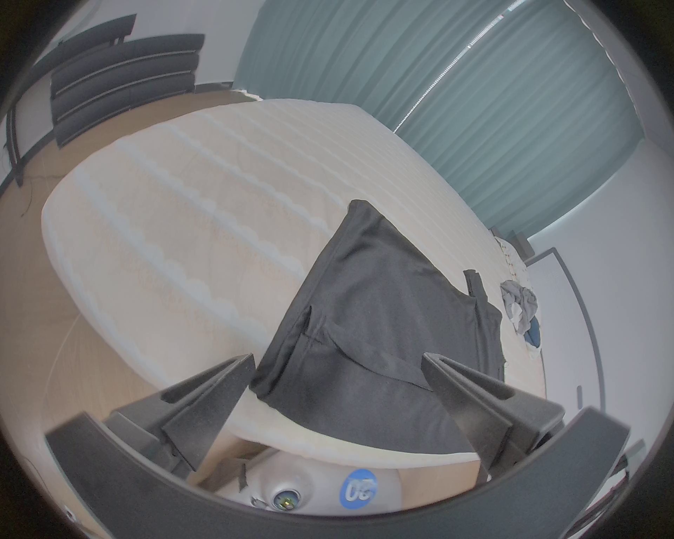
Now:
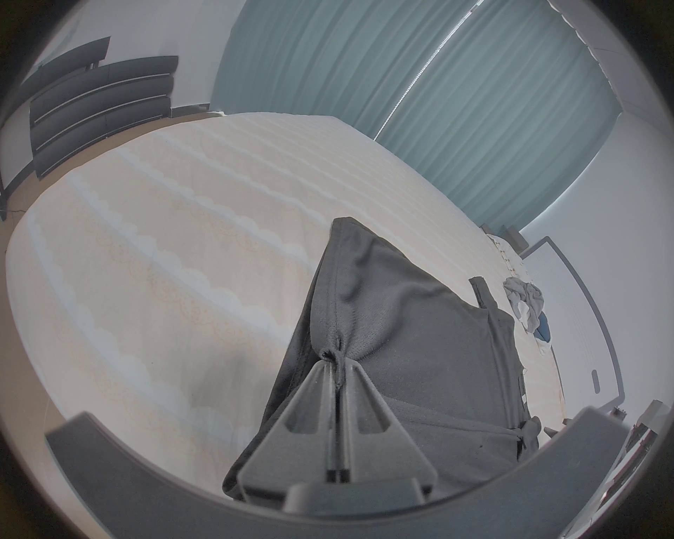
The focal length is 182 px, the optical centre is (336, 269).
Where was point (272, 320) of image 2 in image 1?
[301, 267]
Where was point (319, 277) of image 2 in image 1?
[336, 242]
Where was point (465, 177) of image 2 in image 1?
[479, 178]
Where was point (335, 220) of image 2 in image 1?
[352, 201]
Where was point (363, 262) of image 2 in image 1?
[368, 232]
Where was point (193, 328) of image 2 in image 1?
[246, 265]
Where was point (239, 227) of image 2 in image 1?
[278, 200]
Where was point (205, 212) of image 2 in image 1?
[252, 186]
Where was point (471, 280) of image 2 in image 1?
[465, 272]
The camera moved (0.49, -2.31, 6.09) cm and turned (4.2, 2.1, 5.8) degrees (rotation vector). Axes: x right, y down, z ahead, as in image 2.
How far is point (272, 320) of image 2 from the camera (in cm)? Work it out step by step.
Same point in image 1: (301, 267)
Lens distortion: small
With the camera's turn undone = (301, 267) rotated by (-4.2, -2.1, -5.8) degrees = (295, 284)
Disparity in y = 284 - 320 = -36 px
Pixels from centre = 284 - 269 = 15 px
Depth = (focal length * move down - pixels from centre * move ahead) / disparity = (182 * (-2.31) - 15 * 6.09) / (-36) = (-420.42 - 91.35) / (-36) = -511.77 / (-36) = 14.2 cm
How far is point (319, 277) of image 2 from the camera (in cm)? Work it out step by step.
Same point in image 1: (336, 242)
Lens distortion: small
With the camera's turn undone = (336, 242) rotated by (-4.2, -2.1, -5.8) degrees = (327, 256)
Disparity in y = 256 - 277 = -21 px
Pixels from centre = 256 - 269 = -13 px
Depth = (focal length * move down - pixels from centre * move ahead) / disparity = (182 * (-2.31) - (-13) * 6.09) / (-21) = (-420.42 - (-79.17)) / (-21) = -341.25 / (-21) = 16.2 cm
